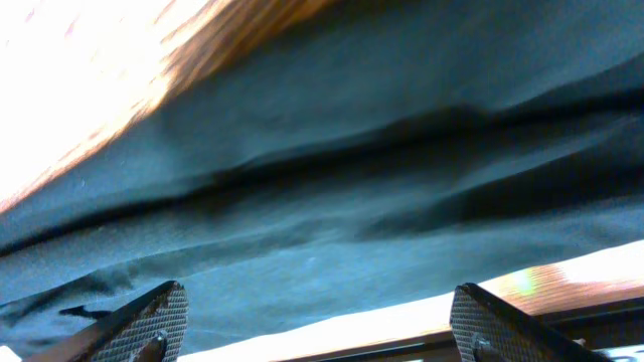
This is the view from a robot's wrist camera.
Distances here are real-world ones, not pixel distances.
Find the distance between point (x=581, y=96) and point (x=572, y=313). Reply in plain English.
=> My estimate is 20.1 centimeters.
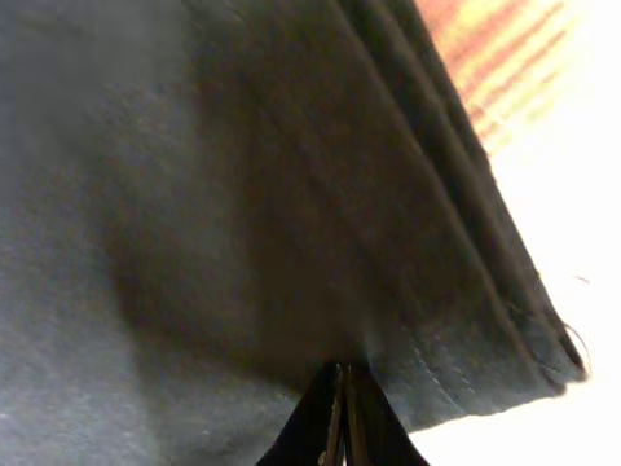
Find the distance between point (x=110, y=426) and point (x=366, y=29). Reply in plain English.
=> My estimate is 10.7 centimeters.
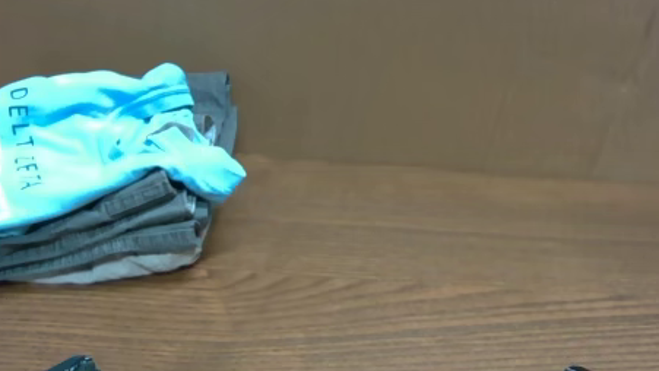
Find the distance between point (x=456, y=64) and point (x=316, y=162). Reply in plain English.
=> My estimate is 20.5 centimeters.
